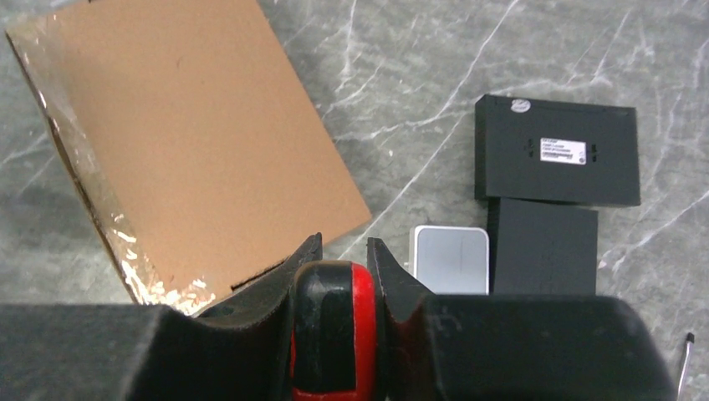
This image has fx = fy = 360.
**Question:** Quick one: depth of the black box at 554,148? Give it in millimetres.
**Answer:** 347 millimetres or so.

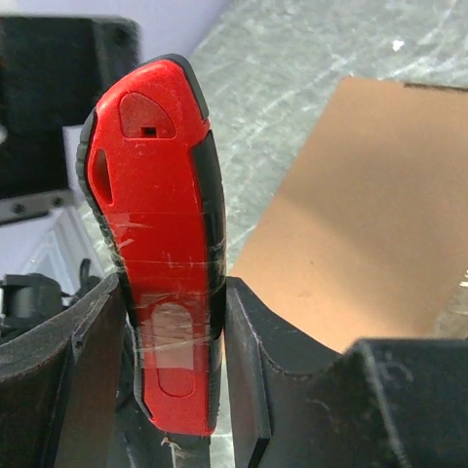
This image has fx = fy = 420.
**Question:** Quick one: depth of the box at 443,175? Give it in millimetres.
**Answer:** 277 millimetres or so.

